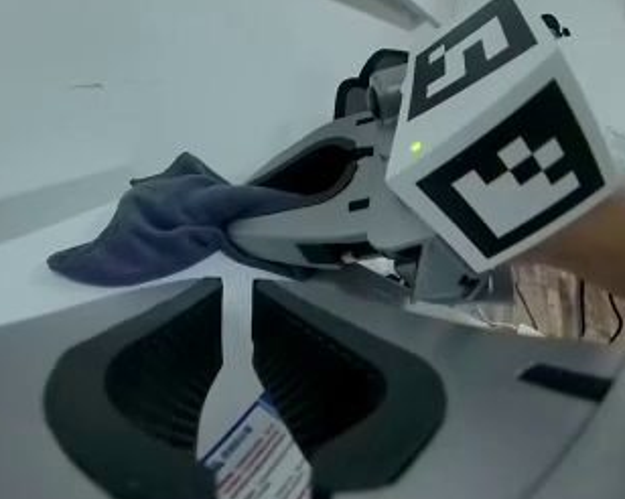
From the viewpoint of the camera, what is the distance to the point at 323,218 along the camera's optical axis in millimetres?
154

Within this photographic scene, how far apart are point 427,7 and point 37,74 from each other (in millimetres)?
2419

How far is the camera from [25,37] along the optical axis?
0.975 ft

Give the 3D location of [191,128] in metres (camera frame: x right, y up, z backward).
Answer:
(-0.342, 0.335, -0.778)

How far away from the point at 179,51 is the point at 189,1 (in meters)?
0.136

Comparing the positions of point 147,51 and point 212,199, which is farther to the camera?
point 147,51

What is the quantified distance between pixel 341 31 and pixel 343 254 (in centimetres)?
141.9

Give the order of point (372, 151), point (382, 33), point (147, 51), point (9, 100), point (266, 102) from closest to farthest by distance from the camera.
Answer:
1. point (372, 151)
2. point (9, 100)
3. point (147, 51)
4. point (266, 102)
5. point (382, 33)

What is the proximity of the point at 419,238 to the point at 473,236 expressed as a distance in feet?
0.066

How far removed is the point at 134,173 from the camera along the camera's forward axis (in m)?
0.700

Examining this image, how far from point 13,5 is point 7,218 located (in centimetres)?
42.2

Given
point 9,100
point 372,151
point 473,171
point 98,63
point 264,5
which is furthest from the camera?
point 264,5

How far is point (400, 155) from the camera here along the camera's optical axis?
0.335ft

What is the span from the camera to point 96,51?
1.410ft

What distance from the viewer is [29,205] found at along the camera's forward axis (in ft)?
1.534

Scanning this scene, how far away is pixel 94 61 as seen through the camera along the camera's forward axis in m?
0.439

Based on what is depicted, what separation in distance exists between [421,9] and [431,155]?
2.360 m

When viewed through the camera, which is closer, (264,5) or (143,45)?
(143,45)

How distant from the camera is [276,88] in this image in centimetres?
101.0

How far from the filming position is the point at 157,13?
484mm

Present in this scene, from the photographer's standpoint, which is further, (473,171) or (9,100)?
(9,100)

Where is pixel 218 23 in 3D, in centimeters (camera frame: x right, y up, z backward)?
(-23.4, 59.9, -63.6)

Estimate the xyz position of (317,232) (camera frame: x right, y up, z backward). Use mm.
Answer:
(3, 8, -151)
